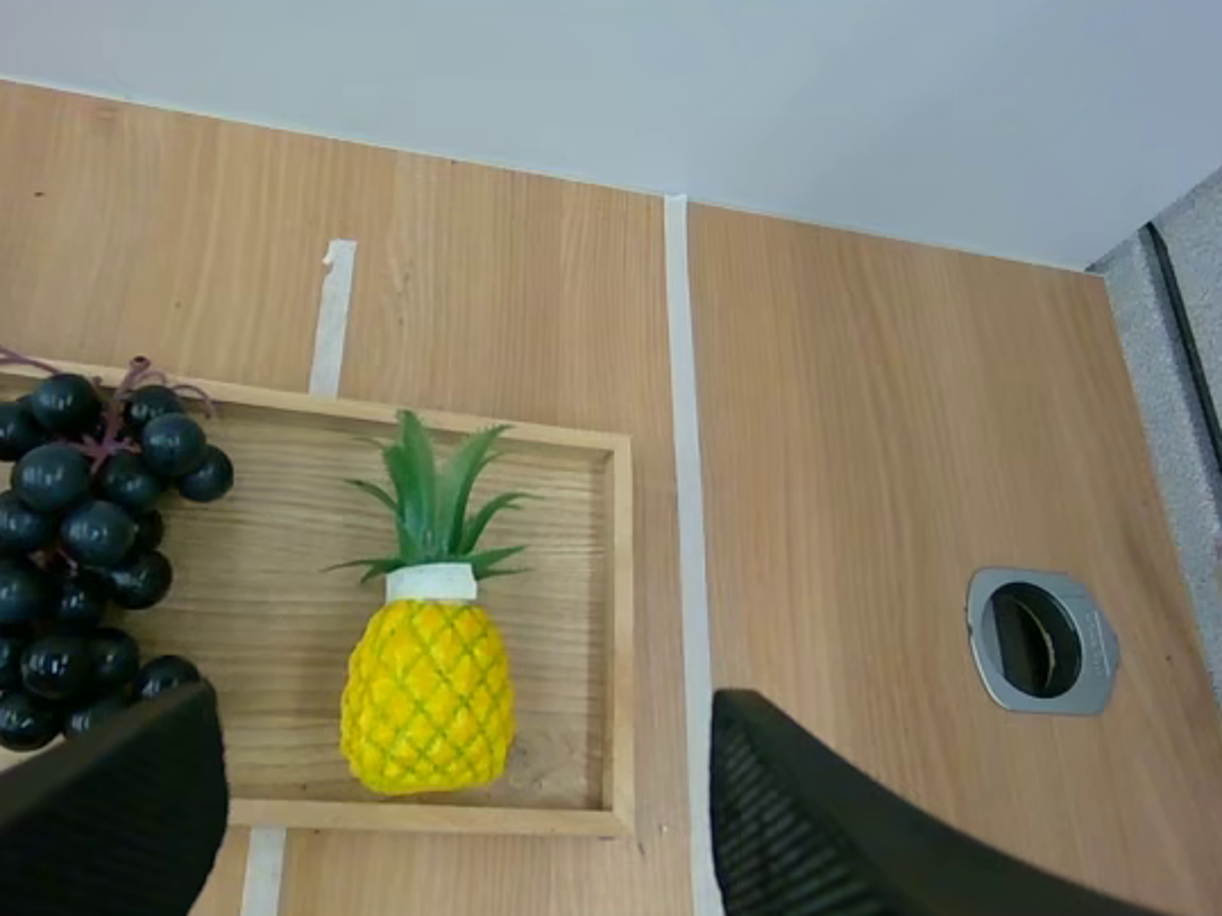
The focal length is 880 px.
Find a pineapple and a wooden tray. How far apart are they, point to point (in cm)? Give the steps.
Pineapple: at (427, 694), depth ≈ 27.7 cm
Wooden tray: at (270, 622), depth ≈ 32.9 cm
Difference across the image ≈ 6.8 cm
Depth difference = 32.9 − 27.7 = 5.2 cm
Total distance = √(difference across the image² + depth difference²) = √(6.8² + 5.2²) = 8.6 cm
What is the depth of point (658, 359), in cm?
42.3
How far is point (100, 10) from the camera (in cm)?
36.3
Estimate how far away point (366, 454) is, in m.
0.36
